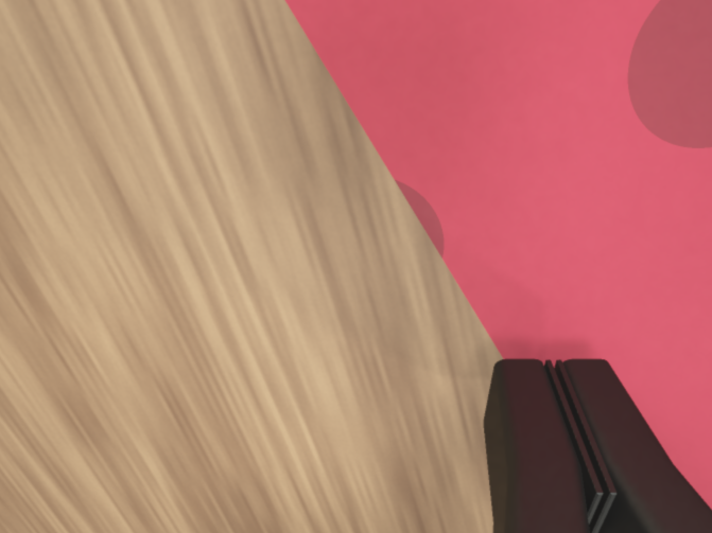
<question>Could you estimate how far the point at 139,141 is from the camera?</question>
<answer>3.5 in</answer>
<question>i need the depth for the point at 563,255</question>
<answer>3.6 in</answer>
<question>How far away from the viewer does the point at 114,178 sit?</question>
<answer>3.7 in</answer>
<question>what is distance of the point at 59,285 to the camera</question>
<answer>4.1 in</answer>
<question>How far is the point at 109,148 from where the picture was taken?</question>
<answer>3.6 in</answer>
